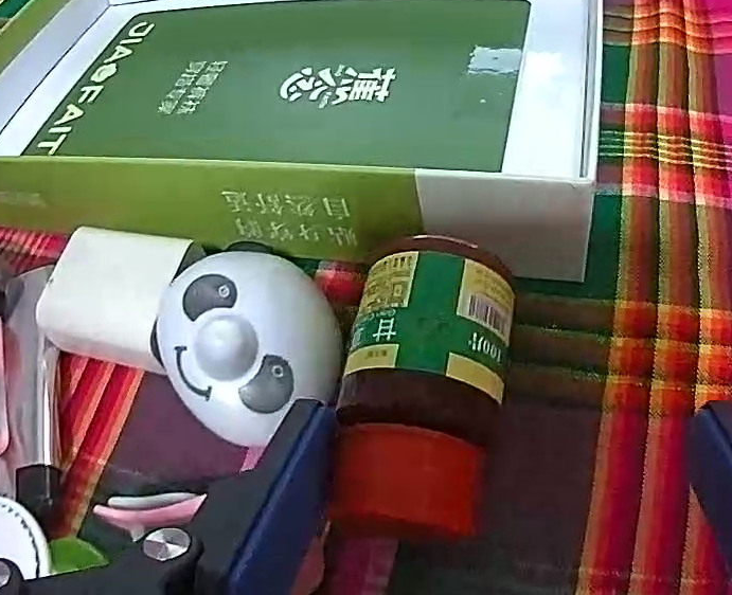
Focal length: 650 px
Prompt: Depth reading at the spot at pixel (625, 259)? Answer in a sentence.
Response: The z-distance from the camera to the spot at pixel (625, 259) is 15.1cm.

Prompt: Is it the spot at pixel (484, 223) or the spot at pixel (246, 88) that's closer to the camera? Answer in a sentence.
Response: Comparing the spot at pixel (484, 223) with the spot at pixel (246, 88), the nearer to the camera is the spot at pixel (484, 223).

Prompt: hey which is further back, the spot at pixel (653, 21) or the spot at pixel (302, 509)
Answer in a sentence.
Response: Ranking the spot at pixel (653, 21) and the spot at pixel (302, 509) by depth, the farther comes out as the spot at pixel (653, 21).

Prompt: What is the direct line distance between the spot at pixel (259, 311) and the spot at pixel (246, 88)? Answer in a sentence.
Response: The spot at pixel (246, 88) lies at a distance from the spot at pixel (259, 311) of about 11.3cm.

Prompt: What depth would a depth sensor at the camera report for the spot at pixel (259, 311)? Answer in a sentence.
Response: The camera sees the spot at pixel (259, 311) at a depth of 13.9cm.

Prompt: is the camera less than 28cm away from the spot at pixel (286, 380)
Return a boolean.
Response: true

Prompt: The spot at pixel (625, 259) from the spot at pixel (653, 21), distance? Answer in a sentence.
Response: The 3D distance between the spot at pixel (625, 259) and the spot at pixel (653, 21) comes to 11.4cm.

